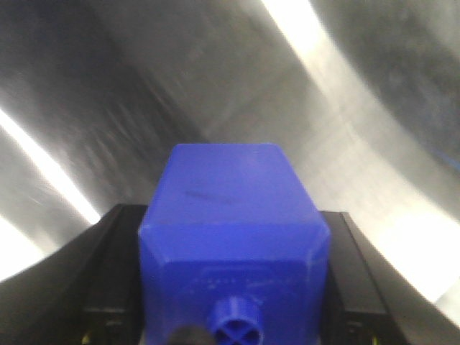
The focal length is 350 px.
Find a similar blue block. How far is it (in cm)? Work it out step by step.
Position in the image: (233, 233)
Edge pixels: (140, 244), (328, 244)
Span in pixels = 328 − 140 = 188 px
True span ≈ 4.2 cm
Distance from the camera = focal length × true span / span in pixels = 350 × 4.2 / 188 = 7.8 cm
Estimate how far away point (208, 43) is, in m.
0.25
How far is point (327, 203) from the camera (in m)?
0.25
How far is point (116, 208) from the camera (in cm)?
10.4
